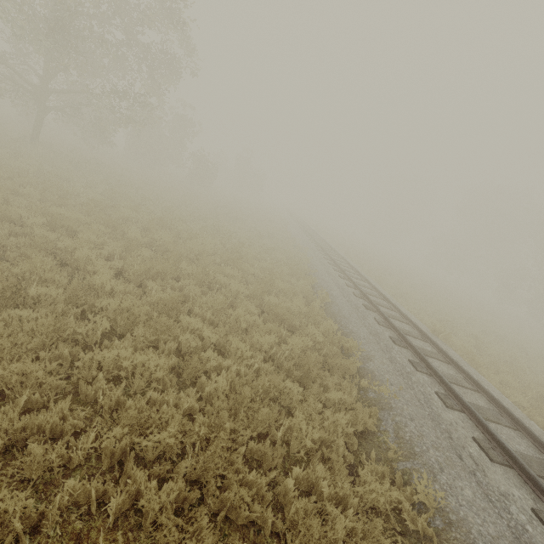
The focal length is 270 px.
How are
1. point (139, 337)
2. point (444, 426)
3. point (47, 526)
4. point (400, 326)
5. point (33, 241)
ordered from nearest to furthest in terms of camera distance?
point (47, 526) → point (139, 337) → point (444, 426) → point (33, 241) → point (400, 326)

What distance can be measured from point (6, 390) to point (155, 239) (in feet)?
23.3

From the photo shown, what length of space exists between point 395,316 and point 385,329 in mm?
2198

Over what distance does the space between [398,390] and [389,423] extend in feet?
3.81

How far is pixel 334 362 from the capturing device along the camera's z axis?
6.30 m

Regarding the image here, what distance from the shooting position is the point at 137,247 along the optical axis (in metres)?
7.94

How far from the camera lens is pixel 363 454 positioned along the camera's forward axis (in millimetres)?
4730

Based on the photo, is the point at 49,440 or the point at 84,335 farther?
the point at 84,335

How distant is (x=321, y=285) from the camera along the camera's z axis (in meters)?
12.1

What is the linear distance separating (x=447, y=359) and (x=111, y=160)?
24508 mm

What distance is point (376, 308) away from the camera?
10.8m

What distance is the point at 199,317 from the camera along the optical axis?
6500mm

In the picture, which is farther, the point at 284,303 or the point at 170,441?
the point at 284,303

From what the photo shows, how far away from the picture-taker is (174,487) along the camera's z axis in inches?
114

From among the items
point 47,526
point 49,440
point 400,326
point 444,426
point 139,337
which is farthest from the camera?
point 400,326

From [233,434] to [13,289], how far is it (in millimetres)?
4238

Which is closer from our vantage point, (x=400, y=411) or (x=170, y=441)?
(x=170, y=441)

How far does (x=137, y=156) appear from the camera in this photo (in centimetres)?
2709

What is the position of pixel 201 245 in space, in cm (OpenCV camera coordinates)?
(-289, -109, 1107)
